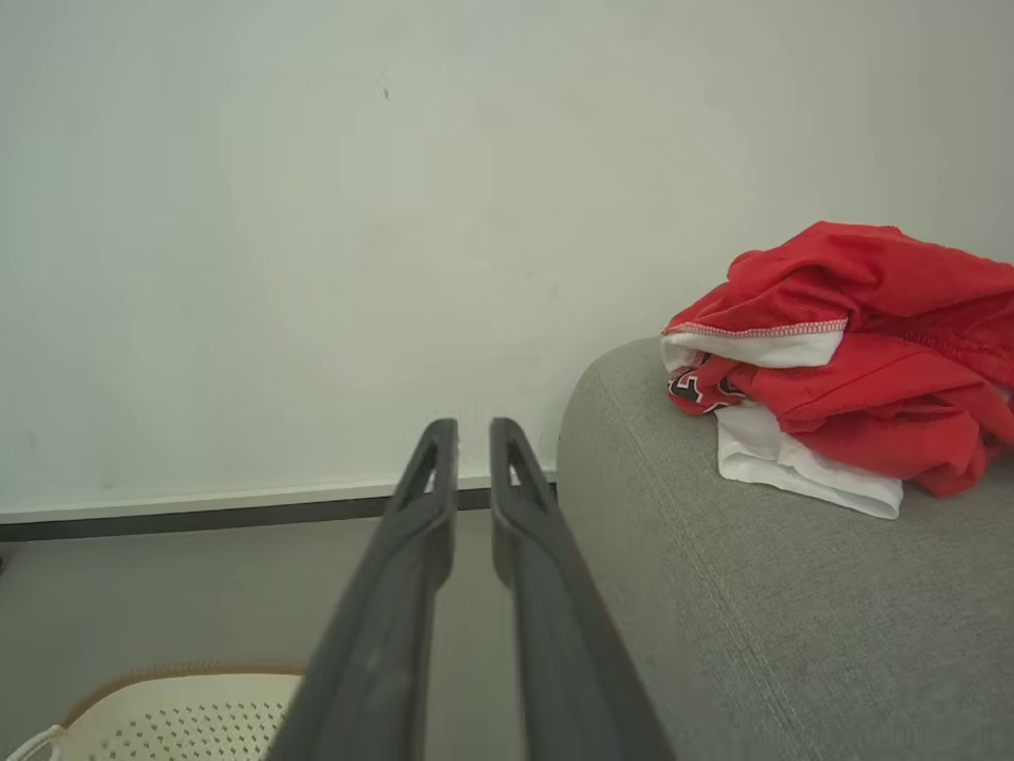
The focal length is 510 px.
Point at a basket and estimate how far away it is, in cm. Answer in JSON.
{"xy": [188, 711], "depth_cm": 47.2}
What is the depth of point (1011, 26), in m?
0.513
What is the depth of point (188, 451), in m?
0.749
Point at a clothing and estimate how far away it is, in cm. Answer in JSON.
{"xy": [883, 334], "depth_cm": 29.3}
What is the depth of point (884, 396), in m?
0.269
